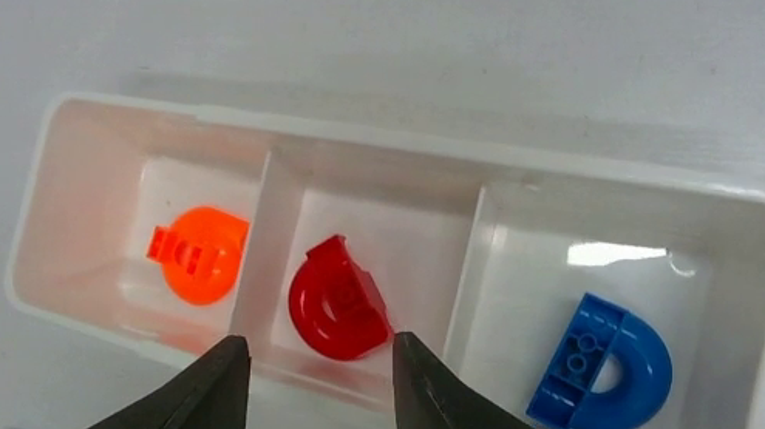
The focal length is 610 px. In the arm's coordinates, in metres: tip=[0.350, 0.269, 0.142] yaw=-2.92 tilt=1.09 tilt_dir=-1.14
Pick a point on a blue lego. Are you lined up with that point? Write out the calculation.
Blue lego: at (605, 329)
Going straight down, the gripper lands at: (434, 358)
Offset right in the picture ≈ 0.066 m
Offset up in the picture ≈ 0.008 m
Picture right, in the arm's axes = (cos(yaw), sin(yaw)) = (cos(-2.92), sin(-2.92)) = (-0.976, -0.220)
Picture up, in the arm's axes = (-sin(yaw), cos(yaw)) = (0.220, -0.976)
Move = offset right × picture right + offset up × picture up = 0.066 × (-0.976, -0.220) + 0.008 × (0.220, -0.976) = (-0.063, -0.022) m
New position = tip + move = (0.350, 0.269) + (-0.063, -0.022) = (0.287, 0.247) m
Length of the move = √((-0.063)² + (-0.022)²) = 0.067 m
Lined up (within 0.02 m)? 0.067 ≥ 0.02, so no
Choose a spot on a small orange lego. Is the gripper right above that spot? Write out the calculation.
Small orange lego: at (200, 252)
Going straight down, the gripper lands at: (434, 358)
Offset right in the picture ≈ -0.103 m
Offset up in the picture ≈ 0.050 m
Picture right, in the arm's axes = (cos(yaw), sin(yaw)) = (cos(-2.92), sin(-2.92)) = (-0.976, -0.220)
Picture up, in the arm's axes = (-sin(yaw), cos(yaw)) = (0.220, -0.976)
Move = offset right × picture right + offset up × picture up = -0.103 × (-0.976, -0.220) + 0.050 × (0.220, -0.976) = (0.112, -0.026) m
New position = tip + move = (0.350, 0.269) + (0.112, -0.026) = (0.462, 0.243) m
Length of the move = √(0.112² + (-0.026)²) = 0.115 m
Lined up (within 0.02 m)? 0.115 ≥ 0.02, so no
